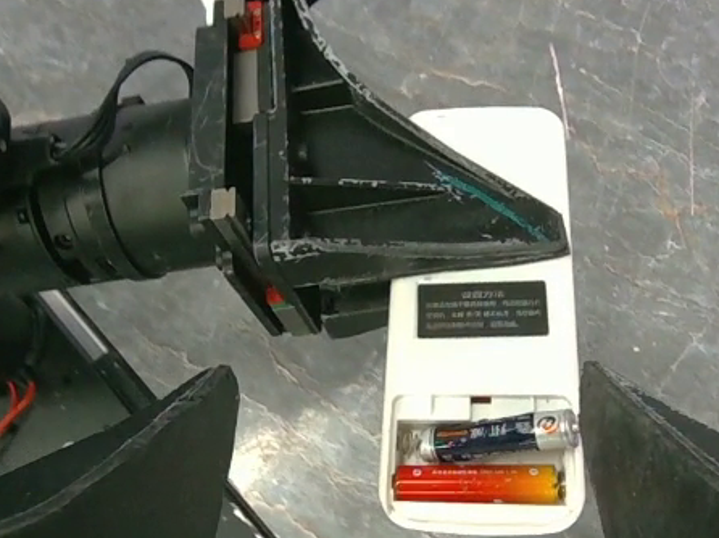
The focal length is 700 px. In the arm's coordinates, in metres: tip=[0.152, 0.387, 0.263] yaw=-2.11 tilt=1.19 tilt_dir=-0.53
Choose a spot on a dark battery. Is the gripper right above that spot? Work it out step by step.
Dark battery: at (542, 430)
Where the gripper would land: (414, 409)
Gap right in the picture ~ 0.033 m
Gap up in the picture ~ -0.008 m
Picture right, in the arm's axes = (cos(yaw), sin(yaw)) = (cos(-2.11), sin(-2.11)) = (-0.513, -0.858)
Picture up, in the arm's axes = (-sin(yaw), cos(yaw)) = (0.858, -0.513)
Move = gap right * picture right + gap up * picture up = 0.033 * (-0.513, -0.858) + (-0.008) * (0.858, -0.513) = (-0.024, -0.024) m
New position = tip + move = (0.152, 0.387) + (-0.024, -0.024) = (0.128, 0.363) m
Length of the move = sqrt((-0.024)**2 + (-0.024)**2) = 0.034 m
Lined up (within 0.02 m)? 0.034 >= 0.02, so no
